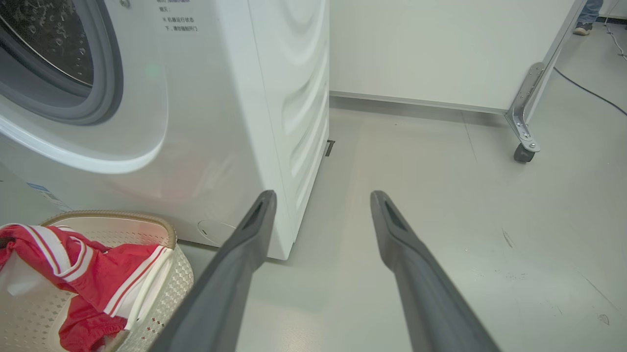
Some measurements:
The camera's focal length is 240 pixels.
How far away from the viewer does the castor seen at (523, 154) sit? Answer in inches. Round it.
25 inches
I want to know how far the grey gasket seen at (107, 88) is from the camera. Answer in inches. Round it.
10 inches
Give me the depth of the surface at (441, 210). Answer in inches. Round it.
22 inches
Between the surface at (46, 91) and the surface at (151, 87), which is at greater depth?
The surface at (46, 91)
Report the depth value at the surface at (472, 212). Answer in inches. Round it.
22 inches
Let me know the depth of the surface at (176, 162). Answer in inches. Round it.
12 inches
Any idea how far the grey gasket seen at (107, 88) is from the castor seen at (523, 154)? Answer in inches. Round it.
36 inches
Find the distance between the surface at (472, 212) and the surface at (441, 210). Answer in inches. Round it.
3 inches
